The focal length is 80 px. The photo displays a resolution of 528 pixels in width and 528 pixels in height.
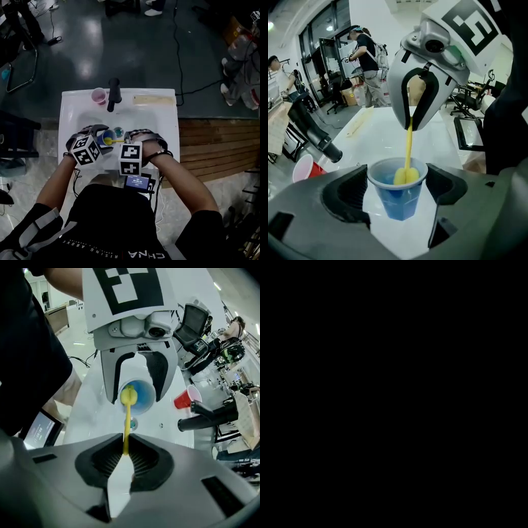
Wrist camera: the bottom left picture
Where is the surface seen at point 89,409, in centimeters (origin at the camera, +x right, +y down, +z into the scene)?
(-11.5, 3.4, 20.0)

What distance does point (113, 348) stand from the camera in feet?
0.298

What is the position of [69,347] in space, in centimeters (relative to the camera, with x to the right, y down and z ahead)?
(-126.0, -105.5, 114.4)

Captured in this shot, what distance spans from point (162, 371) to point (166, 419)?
179mm

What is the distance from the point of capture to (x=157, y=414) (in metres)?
0.242

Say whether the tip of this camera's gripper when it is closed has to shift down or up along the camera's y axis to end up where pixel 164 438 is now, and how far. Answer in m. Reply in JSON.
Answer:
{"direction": "down", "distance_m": 0.076}

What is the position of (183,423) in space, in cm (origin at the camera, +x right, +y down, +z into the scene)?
(17.4, 8.3, 21.8)

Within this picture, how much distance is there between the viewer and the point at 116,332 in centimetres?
7.1

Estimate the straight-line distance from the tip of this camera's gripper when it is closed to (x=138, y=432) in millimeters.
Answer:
117

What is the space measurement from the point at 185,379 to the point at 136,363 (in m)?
1.340

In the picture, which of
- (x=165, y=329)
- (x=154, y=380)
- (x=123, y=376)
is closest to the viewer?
(x=165, y=329)

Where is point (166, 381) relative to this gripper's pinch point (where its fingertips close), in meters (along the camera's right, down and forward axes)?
(0.076, -0.079, 0.019)

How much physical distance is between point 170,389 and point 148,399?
18.7cm

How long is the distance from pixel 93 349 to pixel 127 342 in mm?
1587

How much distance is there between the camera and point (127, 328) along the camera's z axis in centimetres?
6.7

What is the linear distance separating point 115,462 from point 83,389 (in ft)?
0.691

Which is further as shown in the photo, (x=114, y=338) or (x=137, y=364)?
(x=137, y=364)

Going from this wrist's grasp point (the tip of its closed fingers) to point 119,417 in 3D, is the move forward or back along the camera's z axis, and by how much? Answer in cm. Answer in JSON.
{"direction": "forward", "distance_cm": 10.7}

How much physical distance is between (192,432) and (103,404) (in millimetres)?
332

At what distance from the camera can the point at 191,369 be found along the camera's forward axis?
4.101 feet

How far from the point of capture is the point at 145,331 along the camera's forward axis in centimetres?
7.0

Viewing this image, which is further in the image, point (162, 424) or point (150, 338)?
point (162, 424)

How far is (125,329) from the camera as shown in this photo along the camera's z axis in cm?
6.8

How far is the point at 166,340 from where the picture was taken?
87 millimetres

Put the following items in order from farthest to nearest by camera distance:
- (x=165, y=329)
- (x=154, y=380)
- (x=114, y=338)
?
(x=154, y=380) → (x=114, y=338) → (x=165, y=329)

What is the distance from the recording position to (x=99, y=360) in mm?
262

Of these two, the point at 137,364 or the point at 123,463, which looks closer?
the point at 123,463
